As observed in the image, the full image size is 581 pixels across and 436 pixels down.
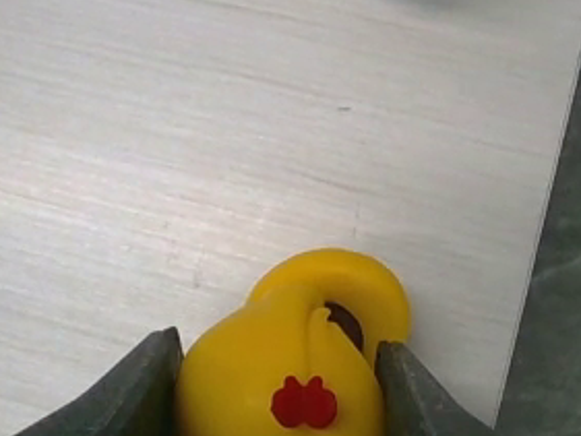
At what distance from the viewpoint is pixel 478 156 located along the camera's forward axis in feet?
0.585

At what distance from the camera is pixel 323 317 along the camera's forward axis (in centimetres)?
13.7

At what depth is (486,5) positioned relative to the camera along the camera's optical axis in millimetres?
185

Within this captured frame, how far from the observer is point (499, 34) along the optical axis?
18.3 centimetres

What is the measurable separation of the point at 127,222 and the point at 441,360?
0.076 meters

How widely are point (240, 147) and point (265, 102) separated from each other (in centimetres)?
1.2

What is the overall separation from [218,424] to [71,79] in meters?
0.100

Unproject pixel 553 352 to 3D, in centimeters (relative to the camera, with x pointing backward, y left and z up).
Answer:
(-50.3, -16.6, -8.5)

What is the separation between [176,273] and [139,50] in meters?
0.053

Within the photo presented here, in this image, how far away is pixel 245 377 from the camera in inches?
5.06

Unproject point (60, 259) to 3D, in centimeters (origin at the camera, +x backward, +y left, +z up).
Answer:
(-18.4, 5.2, -0.9)

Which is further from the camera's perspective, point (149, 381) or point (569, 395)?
point (569, 395)

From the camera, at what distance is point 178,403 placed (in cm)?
12.7

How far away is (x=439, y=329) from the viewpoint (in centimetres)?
17.2

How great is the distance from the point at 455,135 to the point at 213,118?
0.055 m

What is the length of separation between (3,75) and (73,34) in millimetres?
19

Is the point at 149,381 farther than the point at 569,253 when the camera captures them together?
No

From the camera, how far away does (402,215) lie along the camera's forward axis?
0.178 meters

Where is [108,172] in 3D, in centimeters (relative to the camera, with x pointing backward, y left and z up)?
(-18.6, 4.1, 1.0)

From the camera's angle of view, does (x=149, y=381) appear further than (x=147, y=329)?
No

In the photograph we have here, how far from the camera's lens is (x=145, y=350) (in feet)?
0.437

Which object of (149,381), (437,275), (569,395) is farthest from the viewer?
(569,395)

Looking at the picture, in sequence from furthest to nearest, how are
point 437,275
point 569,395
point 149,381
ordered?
point 569,395
point 437,275
point 149,381
